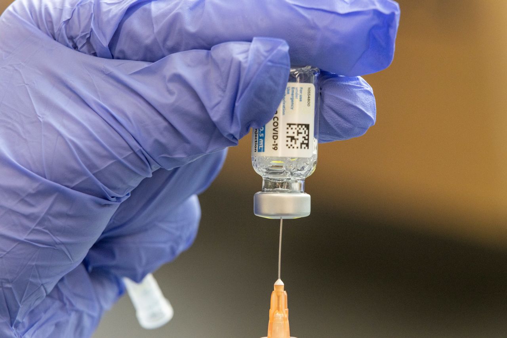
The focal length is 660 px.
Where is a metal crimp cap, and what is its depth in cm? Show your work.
Pixel: (281, 204)
Endpoints: (253, 204), (309, 205)
Apparent size = √((309 − 253)² + (205 − 204)²) = 56 px
True size ≈ 1.3 cm
Distance = focal length × true size / apparent size = 660 × 1.3 / 56 = 15.3 cm
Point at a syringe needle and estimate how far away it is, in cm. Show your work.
Pixel: (280, 247)
Endpoints: (279, 278), (281, 218)
Apparent size = √((281 − 279)² + (278 − 218)²) = 60 px
True size ≈ 1.5 cm
Distance = focal length × true size / apparent size = 660 × 1.5 / 60 = 16.5 cm
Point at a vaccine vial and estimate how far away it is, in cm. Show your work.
Pixel: (288, 148)
Endpoints: (274, 216), (306, 66)
Apparent size = √((306 − 274)² + (216 − 66)²) = 153 px
True size ≈ 3.6 cm
Distance = focal length × true size / apparent size = 660 × 3.6 / 153 = 15.5 cm
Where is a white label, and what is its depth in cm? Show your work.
Pixel: (289, 125)
Endpoints: (271, 155), (313, 83)
Apparent size = √((313 − 271)² + (155 − 83)²) = 83 px
True size ≈ 1.9 cm
Distance = focal length × true size / apparent size = 660 × 1.9 / 83 = 15.1 cm
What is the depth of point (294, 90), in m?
0.151
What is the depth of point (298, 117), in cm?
15.2
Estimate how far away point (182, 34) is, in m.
0.153
